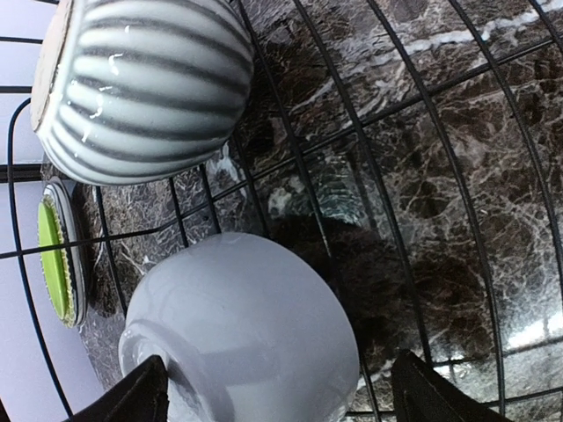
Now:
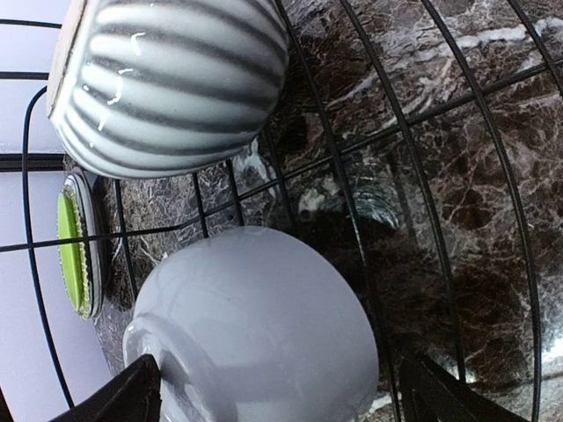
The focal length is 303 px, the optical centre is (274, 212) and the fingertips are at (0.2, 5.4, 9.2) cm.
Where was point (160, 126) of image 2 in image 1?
[139, 137]
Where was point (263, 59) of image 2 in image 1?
[230, 72]
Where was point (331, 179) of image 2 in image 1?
[297, 178]
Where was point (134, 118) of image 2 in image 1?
[115, 130]
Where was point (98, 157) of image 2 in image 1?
[83, 166]
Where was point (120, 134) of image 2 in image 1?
[103, 145]
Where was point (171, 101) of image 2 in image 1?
[148, 114]
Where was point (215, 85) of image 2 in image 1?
[188, 99]
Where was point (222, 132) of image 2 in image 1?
[195, 139]
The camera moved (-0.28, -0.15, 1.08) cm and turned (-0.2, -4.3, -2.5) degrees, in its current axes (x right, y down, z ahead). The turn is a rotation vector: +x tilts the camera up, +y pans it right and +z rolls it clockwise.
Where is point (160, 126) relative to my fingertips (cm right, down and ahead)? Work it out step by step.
In image 1: (139, 137)
Lens distortion: too large to triangulate
Depth ≈ 8.0 cm
Right of the camera ≈ -3.2 cm
Down from the camera ≈ -2.5 cm
From the fingertips = (right, down, depth) - fingertips = (-3.2, -2.5, 8.0) - (0.2, 5.4, 9.2) = (-3.4, -7.9, -1.2) cm
Between the fingers? no
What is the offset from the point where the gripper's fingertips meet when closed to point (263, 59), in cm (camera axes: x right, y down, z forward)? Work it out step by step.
In image 1: (230, 72)
Lens distortion: too large to triangulate
Depth ≈ 9.0 cm
Right of the camera ≈ -0.3 cm
Down from the camera ≈ -5.0 cm
From the fingertips = (right, down, depth) - fingertips = (-0.3, -5.0, 9.0) - (0.2, 5.4, 9.2) = (-0.5, -10.4, -0.2) cm
Between the fingers? no
